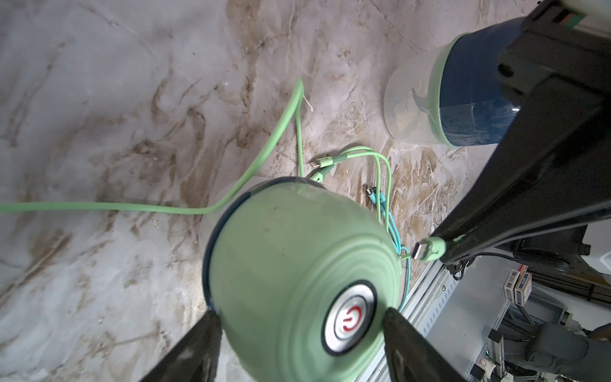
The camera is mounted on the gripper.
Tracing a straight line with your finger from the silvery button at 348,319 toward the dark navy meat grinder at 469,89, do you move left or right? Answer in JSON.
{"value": "right"}
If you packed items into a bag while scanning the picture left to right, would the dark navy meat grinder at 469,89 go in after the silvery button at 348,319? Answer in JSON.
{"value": "yes"}
